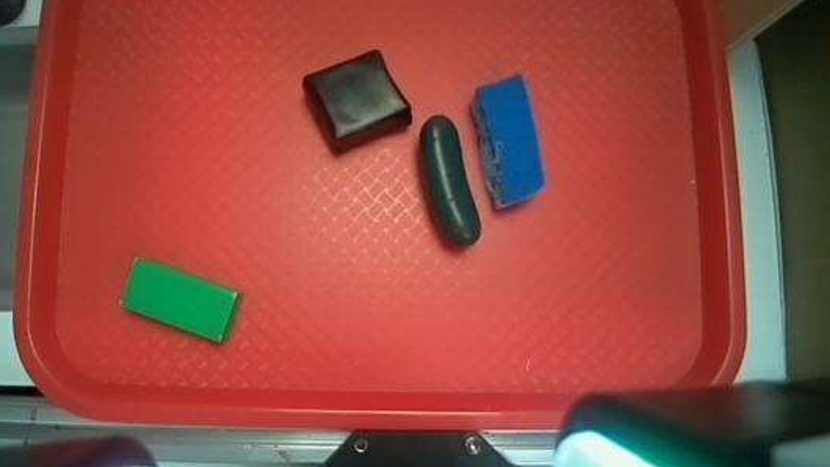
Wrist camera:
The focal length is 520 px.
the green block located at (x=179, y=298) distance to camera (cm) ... 27.8
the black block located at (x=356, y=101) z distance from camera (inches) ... 10.9
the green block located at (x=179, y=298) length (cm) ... 6.2
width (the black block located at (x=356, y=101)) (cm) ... 4.6
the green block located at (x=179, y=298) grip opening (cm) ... 3.0
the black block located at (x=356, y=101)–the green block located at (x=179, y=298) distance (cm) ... 14.3
